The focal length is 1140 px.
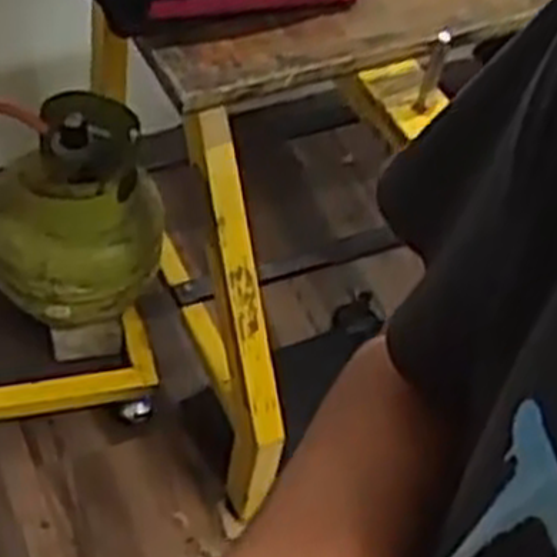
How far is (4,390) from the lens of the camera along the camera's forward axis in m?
1.627

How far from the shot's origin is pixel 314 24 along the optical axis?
3.466ft

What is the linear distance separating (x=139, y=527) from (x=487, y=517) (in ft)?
4.557

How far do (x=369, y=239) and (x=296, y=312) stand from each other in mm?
229

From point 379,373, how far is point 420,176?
0.078 meters

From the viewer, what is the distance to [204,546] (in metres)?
1.640

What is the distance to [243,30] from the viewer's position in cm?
102.4

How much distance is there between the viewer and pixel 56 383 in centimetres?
164.1

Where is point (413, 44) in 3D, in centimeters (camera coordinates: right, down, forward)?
(12.0, -21.2, 106.8)

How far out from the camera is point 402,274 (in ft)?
6.534

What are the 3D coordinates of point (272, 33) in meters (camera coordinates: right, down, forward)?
(-0.007, -0.219, 1.033)

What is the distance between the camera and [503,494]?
306 millimetres

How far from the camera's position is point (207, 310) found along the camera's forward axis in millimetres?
1683

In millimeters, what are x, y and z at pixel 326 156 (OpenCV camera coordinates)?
(81, -216, 2055)

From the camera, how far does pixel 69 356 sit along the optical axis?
5.706 feet
